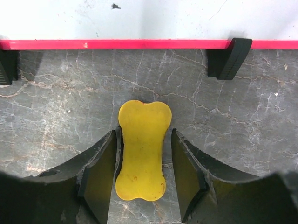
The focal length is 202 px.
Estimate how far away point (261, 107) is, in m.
0.168
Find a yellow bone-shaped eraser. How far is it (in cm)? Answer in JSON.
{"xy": [141, 149], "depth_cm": 14.2}
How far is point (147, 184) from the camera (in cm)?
14.3
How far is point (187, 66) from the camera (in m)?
0.160
